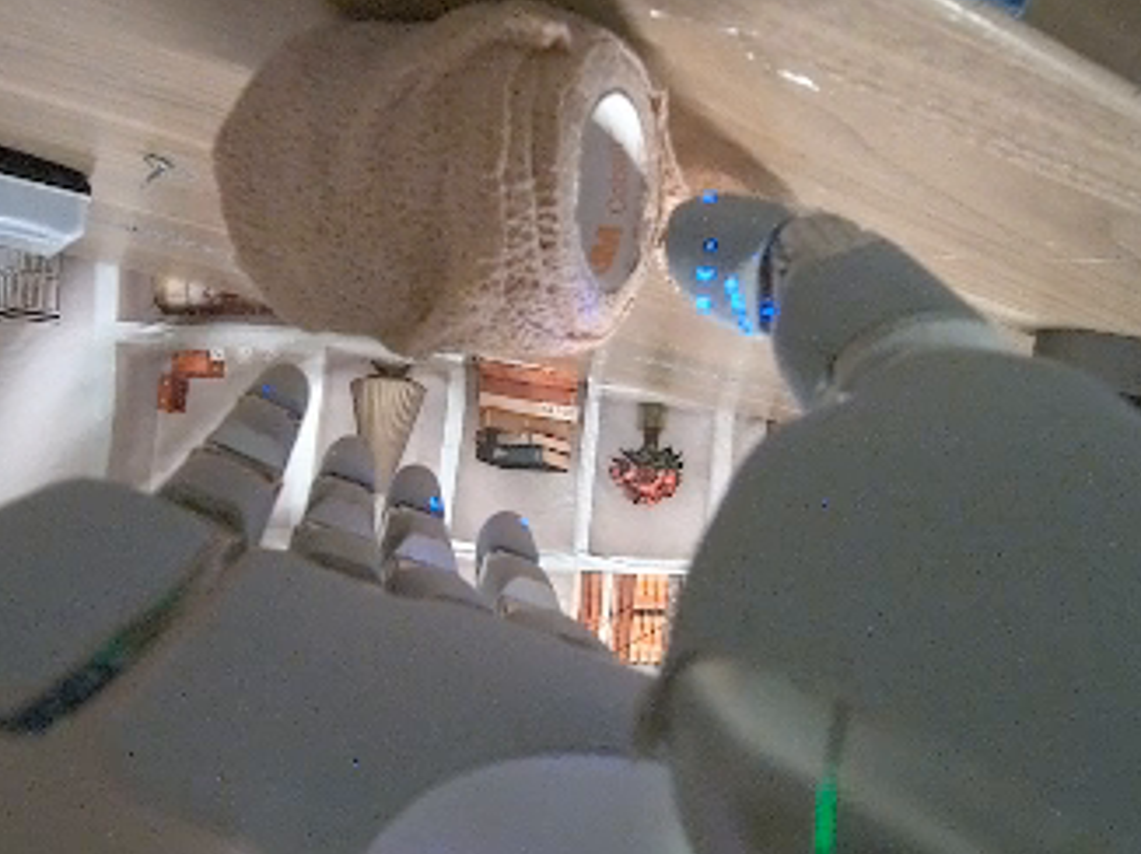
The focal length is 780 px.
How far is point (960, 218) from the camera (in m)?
0.208
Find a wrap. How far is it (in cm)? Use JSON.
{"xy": [428, 169], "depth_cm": 12.8}
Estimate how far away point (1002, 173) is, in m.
0.178
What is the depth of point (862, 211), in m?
0.219
